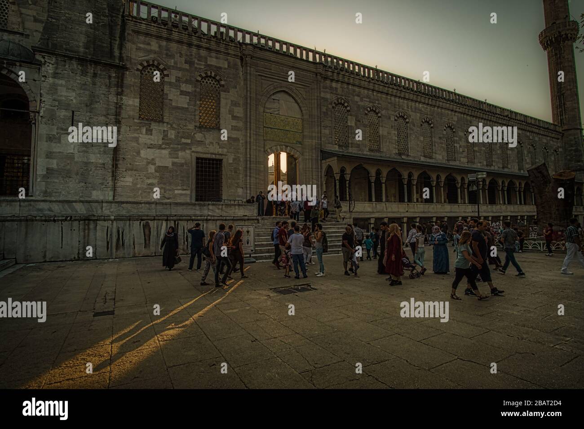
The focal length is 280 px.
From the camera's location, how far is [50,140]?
50.6 ft

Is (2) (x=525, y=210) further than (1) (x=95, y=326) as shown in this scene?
Yes

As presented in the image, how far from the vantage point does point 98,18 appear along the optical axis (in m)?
17.0

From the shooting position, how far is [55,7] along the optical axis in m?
16.1

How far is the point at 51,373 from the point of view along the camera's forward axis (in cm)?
355

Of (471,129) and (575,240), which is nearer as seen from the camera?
(575,240)

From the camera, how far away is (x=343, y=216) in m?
21.1

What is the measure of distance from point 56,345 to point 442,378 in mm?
5560

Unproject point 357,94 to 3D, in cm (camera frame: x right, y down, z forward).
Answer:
(603, -1102, 2608)

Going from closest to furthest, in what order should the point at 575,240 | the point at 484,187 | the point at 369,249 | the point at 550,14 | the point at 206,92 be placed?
the point at 575,240, the point at 369,249, the point at 206,92, the point at 484,187, the point at 550,14

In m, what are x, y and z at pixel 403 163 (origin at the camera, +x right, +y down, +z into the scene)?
(9.87, -4.53, 25.25)

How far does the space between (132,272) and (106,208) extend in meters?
5.67

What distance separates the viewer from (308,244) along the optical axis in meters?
11.0

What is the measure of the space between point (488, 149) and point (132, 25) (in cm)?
3838

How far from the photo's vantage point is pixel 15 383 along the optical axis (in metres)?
3.33

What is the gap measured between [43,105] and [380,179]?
24436mm

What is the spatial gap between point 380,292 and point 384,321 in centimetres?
241

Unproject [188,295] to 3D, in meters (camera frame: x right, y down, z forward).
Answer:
(-2.76, 2.15, 7.56)

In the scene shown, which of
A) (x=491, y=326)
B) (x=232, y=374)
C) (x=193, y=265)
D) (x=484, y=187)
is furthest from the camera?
(x=484, y=187)

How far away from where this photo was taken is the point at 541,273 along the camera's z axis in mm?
10039

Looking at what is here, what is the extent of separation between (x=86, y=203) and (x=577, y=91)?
62.5m

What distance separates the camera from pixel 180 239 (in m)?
15.3

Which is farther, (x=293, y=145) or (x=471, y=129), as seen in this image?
(x=471, y=129)
